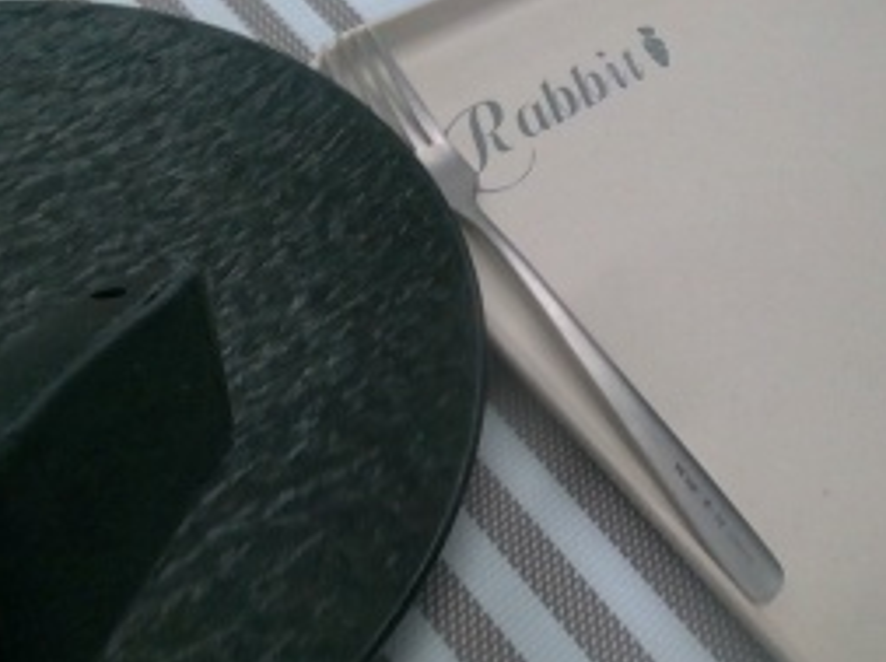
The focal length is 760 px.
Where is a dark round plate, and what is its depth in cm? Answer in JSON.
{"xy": [64, 141], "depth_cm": 19.5}
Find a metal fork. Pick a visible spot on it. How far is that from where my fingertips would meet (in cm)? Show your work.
Where the fingertips would meet: pixel (590, 328), depth ≈ 10.8 cm
Metal fork: pixel (358, 61), depth ≈ 22.8 cm
Ahead = object depth − fingertip depth = 22.8 − 10.8 = 12.0 cm
Right of the fingertips ≈ -6.4 cm
Down from the fingertips ≈ -8.6 cm
Total distance = √(ahead² + right² + down²) = √(12.0² + (-6.4)² + (-8.6)²) = 16.1 cm
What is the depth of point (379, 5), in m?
0.26
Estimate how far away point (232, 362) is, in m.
0.18
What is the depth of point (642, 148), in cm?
24.2
